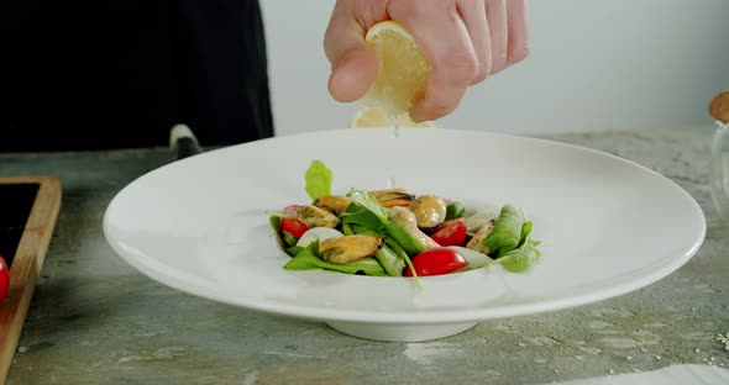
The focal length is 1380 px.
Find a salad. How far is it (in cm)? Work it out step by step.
Pixel: (398, 232)
Opposite edges: (269, 222), (539, 242)
Size in pixels = √((539 - 269)² + (242 - 222)²) = 271 px
True size ≈ 13.2 cm
Distance = focal length × true size / size in pixels = 1380 × 13.2 / 271 = 67.2 cm
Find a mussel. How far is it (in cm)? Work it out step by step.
Pixel: (350, 248)
Opposite edges: (319, 252), (383, 242)
Size in pixels = √((383 - 319)² + (252 - 242)²) = 65 px
True size ≈ 3.0 cm
Distance = focal length × true size / size in pixels = 1380 × 3.0 / 65 = 63.7 cm
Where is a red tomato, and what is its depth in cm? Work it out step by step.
Pixel: (436, 262)
Opposite edges: (405, 267), (463, 258)
Size in pixels = √((463 - 405)² + (267 - 258)²) = 59 px
True size ≈ 2.7 cm
Distance = focal length × true size / size in pixels = 1380 × 2.7 / 59 = 63.2 cm
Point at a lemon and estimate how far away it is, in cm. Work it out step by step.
Pixel: (396, 69)
Opposite edges: (392, 21), (398, 115)
Size in pixels = √((398 - 392)² + (115 - 21)²) = 94 px
True size ≈ 4.9 cm
Distance = focal length × true size / size in pixels = 1380 × 4.9 / 94 = 71.9 cm
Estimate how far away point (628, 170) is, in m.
0.756
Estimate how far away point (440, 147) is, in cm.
83.2
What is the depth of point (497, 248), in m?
0.670
